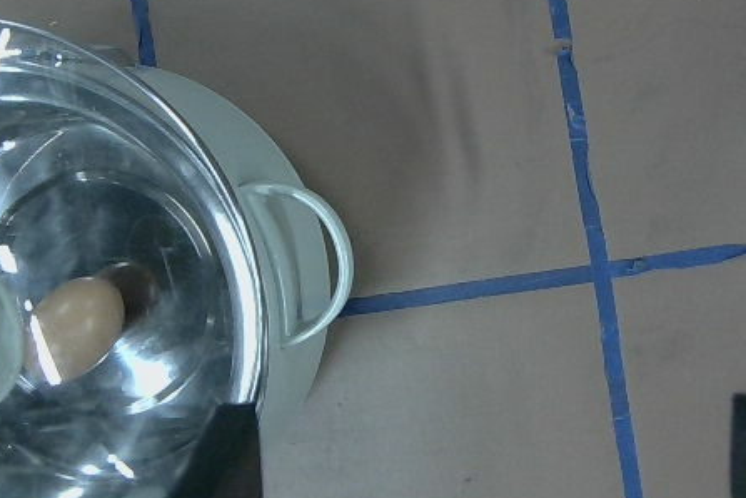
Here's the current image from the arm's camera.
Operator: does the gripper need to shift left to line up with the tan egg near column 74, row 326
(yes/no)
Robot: yes
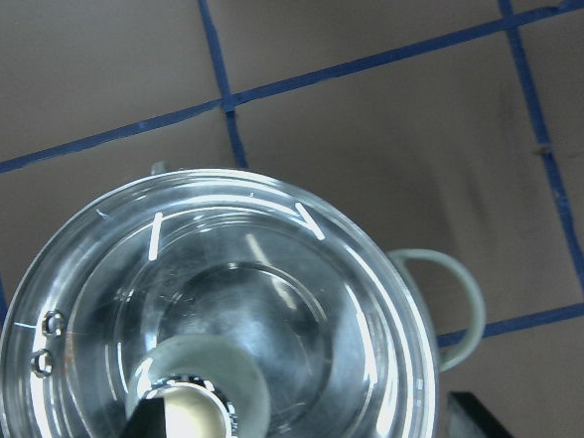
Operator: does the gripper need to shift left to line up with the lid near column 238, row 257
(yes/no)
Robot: yes
